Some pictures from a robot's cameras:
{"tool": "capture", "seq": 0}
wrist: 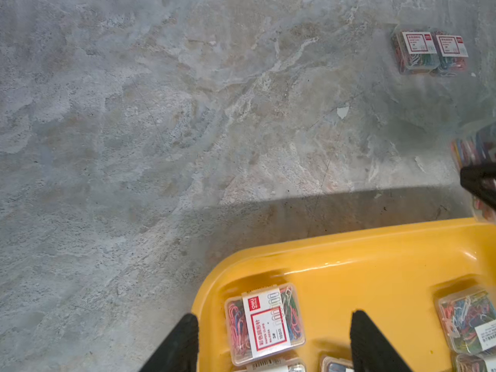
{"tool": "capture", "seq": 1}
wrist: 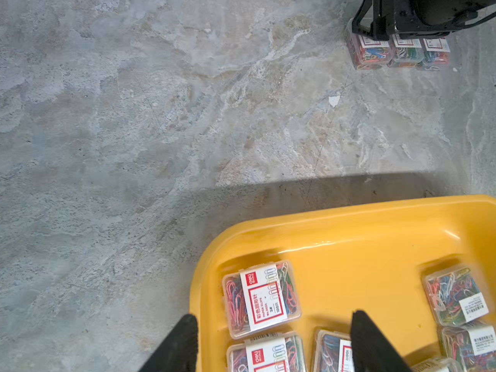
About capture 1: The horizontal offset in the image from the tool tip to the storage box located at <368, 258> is 10.9 cm right.
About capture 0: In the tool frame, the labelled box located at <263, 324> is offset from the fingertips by 0.9 cm left, 12.8 cm down and 8.7 cm forward.
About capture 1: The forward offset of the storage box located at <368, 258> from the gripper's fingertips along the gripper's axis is 16.3 cm.
